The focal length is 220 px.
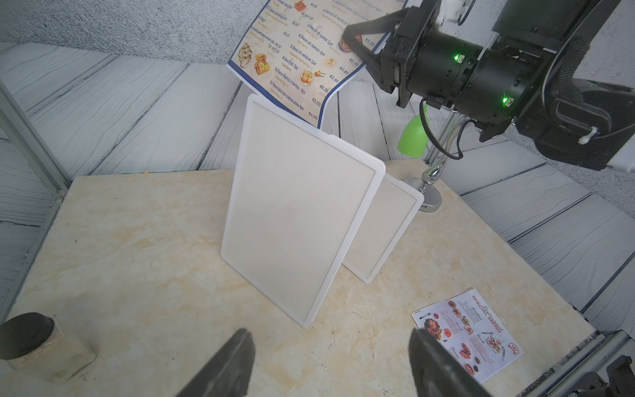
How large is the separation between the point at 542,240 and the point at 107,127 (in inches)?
45.18

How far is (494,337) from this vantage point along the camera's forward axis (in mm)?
466

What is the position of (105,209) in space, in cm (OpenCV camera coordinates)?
(-43.3, -0.1, 43.5)

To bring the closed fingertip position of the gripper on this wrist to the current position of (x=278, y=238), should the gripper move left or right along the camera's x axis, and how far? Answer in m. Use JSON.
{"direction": "left", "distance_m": 0.075}

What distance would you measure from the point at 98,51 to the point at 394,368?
2.474 feet

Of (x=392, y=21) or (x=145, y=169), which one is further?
(x=145, y=169)

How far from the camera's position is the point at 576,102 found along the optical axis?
0.181m

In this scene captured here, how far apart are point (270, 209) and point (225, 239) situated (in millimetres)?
127

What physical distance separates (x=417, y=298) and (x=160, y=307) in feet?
1.591

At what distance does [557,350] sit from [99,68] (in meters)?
1.077

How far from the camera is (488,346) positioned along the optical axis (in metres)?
0.450

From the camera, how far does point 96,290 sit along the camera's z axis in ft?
1.140

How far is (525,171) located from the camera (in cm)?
68.6

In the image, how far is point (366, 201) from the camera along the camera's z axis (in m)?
0.282

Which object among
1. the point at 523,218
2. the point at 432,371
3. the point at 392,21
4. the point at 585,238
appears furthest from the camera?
the point at 523,218

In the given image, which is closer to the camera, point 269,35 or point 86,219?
point 269,35

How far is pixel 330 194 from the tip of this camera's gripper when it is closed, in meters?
0.214

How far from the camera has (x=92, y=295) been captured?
0.342 meters

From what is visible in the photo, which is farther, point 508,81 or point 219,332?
point 219,332

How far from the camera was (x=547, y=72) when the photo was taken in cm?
18.4

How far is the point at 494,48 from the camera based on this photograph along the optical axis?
208 mm

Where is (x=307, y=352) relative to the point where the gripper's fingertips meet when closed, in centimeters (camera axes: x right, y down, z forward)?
(-3.0, 17.2, 27.4)

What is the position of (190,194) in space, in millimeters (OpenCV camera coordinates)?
(-311, -33, 512)

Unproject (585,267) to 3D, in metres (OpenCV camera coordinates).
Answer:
(0.690, 0.140, 0.583)

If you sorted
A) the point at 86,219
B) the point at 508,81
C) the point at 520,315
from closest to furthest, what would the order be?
the point at 508,81 < the point at 86,219 < the point at 520,315

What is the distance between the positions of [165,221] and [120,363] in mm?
234

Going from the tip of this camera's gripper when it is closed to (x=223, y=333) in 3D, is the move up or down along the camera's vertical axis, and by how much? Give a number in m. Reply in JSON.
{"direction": "down", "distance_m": 0.135}
